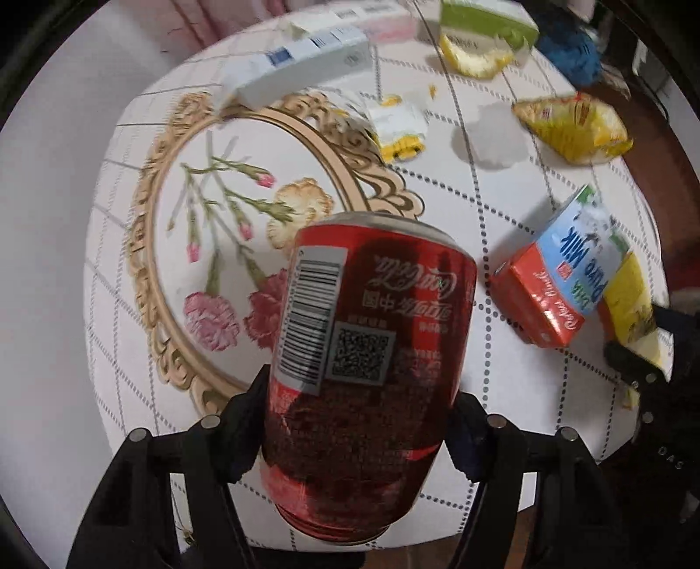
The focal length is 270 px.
[request] Checking: how far is pixel column 163, row 337 from my camera right now? I need it in inches.
[reply] 5.3
[request] How far is pixel column 437, row 342 from me, looking through this camera? I need it in inches.
[reply] 2.7
[request] How far are pixel column 456, row 158 and pixel column 449, row 116 from each other? I need it in inches.
[reply] 1.3
[request] Of pixel column 474, row 432 and pixel column 449, row 116, which is a longer way from the camera?
[reply] pixel column 449, row 116
[request] For this image, determine the depth of pixel column 339, row 323. I need it in inches.
[reply] 2.6
